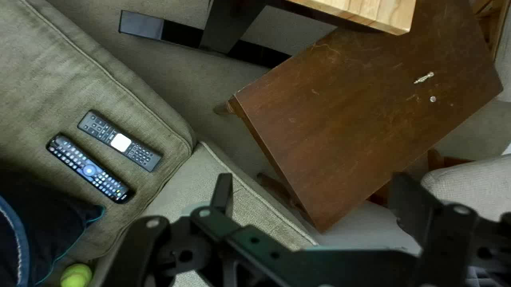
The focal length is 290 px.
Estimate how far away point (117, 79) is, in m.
0.695
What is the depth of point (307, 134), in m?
0.659
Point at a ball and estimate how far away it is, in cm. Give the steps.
Location: (76, 275)
Endpoints: (62, 275), (92, 275)
Span in the image = 92 - 62 = 30 px
Physical span ≈ 6.9 cm
Depth = focal length * physical span / span in the image = 290 * 6.9 / 30 = 66.7 cm
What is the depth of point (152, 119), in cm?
71.4
